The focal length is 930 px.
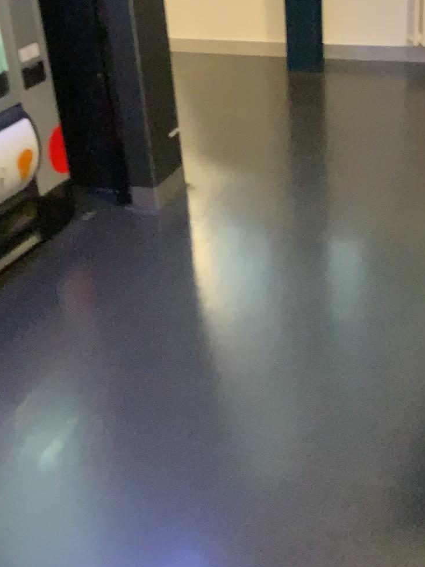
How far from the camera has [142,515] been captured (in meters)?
2.02

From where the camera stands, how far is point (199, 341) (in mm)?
2606

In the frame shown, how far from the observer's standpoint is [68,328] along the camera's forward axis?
107 inches

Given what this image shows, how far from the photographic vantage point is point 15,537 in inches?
78.5

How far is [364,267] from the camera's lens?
9.49 feet

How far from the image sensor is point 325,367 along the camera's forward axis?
2444 millimetres

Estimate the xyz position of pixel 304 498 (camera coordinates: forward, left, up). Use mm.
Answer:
(2019, -199, -465)

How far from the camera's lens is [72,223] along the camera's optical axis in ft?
11.1

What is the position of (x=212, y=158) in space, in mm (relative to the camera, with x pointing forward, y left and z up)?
(3758, -1, 507)

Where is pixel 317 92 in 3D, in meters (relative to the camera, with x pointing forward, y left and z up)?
(4.44, -0.50, 0.92)

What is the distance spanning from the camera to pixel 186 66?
4858 mm

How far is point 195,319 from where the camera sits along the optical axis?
2.71 m
